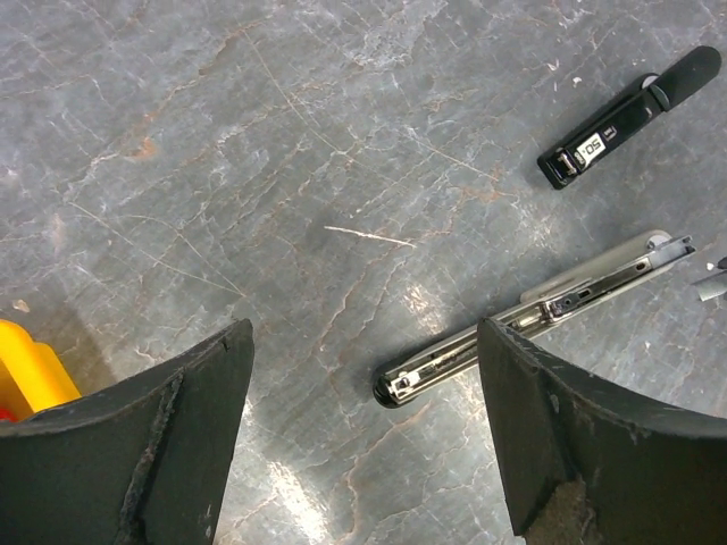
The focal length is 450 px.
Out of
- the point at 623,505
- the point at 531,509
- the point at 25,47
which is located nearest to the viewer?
the point at 623,505

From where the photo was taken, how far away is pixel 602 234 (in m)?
0.37

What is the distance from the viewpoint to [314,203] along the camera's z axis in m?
0.32

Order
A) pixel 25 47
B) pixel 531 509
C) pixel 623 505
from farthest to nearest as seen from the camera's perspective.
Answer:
pixel 25 47
pixel 531 509
pixel 623 505

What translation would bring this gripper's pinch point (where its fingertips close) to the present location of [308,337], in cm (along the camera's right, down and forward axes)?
(-4.1, 2.6, 16.4)

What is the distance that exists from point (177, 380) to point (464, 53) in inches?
13.95

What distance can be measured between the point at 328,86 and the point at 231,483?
0.29 m

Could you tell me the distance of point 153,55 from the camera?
30.9 cm

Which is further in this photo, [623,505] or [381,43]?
[381,43]

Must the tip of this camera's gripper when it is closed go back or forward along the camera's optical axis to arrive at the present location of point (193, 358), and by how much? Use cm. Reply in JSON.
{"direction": "back", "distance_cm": 4.1}

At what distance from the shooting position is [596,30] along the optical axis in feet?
1.28

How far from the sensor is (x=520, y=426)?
0.350ft

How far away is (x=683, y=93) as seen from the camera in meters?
0.34

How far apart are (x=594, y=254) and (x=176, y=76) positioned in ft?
1.15

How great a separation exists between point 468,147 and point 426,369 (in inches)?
7.00

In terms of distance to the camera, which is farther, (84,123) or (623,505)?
(84,123)

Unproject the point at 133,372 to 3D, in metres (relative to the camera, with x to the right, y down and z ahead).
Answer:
(-0.154, 0.065, 0.288)

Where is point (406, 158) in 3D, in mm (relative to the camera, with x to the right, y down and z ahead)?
(27, -88, 341)

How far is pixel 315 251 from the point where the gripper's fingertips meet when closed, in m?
0.18

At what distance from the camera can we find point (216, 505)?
114 mm

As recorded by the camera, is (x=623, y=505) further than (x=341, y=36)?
No

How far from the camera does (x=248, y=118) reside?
0.32 m

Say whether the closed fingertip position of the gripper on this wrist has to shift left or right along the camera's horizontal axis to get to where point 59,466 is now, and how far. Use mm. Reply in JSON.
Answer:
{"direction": "left", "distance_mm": 38}

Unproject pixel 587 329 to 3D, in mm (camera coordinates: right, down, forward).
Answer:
(177, 46, 361)

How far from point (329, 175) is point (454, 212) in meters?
0.10

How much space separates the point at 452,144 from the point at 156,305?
247mm

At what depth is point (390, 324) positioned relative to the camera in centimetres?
32.7
